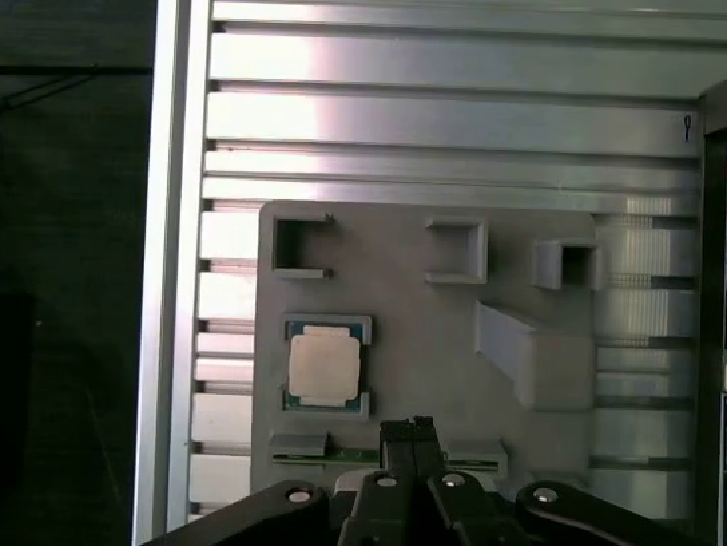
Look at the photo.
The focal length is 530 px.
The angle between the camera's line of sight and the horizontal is 87°.
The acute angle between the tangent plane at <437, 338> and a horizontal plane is 0°.
